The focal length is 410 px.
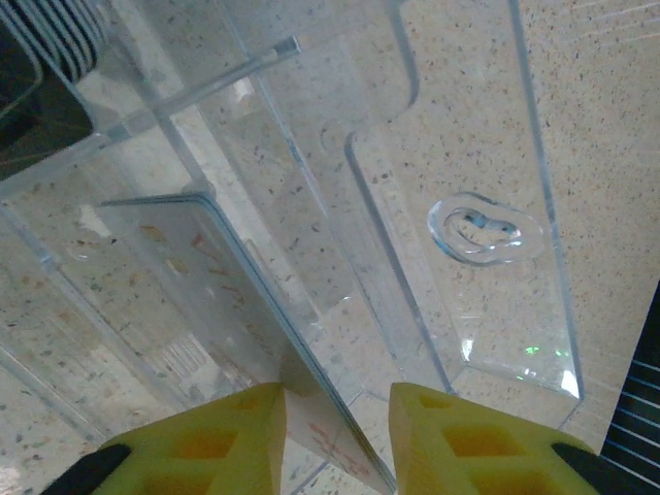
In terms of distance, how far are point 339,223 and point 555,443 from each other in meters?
0.12

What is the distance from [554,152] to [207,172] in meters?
0.22

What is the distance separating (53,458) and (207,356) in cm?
5.3

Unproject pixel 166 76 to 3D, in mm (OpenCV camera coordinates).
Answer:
(-50, -53, 121)

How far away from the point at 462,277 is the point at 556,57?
14.5 centimetres

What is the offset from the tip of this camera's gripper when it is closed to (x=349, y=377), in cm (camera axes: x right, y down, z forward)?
(0.7, 2.4, 9.5)

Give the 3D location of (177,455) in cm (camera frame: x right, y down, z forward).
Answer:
(-2.6, 3.4, 6.7)

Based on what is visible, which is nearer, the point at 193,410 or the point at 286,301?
the point at 193,410

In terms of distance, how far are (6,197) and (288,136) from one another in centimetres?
8.6

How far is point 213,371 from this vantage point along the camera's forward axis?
0.15 m

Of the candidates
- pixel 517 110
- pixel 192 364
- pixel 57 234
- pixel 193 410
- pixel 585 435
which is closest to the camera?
pixel 193 410

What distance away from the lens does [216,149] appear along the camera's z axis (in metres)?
0.13

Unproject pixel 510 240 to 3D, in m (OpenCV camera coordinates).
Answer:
(0.110, -0.007, 0.246)

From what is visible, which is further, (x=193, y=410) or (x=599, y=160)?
(x=599, y=160)

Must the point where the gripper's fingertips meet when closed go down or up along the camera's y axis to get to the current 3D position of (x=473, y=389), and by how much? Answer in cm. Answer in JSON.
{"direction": "down", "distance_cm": 5.2}

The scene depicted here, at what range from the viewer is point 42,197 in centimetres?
10.9

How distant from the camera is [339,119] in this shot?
159mm

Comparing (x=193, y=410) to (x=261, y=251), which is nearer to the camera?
(x=193, y=410)

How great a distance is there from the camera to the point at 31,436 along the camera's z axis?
0.388 feet

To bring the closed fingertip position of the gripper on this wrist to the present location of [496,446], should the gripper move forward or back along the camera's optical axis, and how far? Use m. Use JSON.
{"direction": "back", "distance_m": 0.024}

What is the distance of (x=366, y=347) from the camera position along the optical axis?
19.1 cm

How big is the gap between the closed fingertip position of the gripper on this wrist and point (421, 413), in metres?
0.03

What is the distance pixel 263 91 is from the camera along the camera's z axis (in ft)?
0.46

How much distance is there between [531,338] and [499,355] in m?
0.04

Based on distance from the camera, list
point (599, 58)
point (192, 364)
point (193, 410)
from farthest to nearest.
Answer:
point (599, 58) > point (192, 364) > point (193, 410)

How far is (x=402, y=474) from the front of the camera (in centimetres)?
7.9

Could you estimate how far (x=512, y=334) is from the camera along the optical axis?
0.27 m
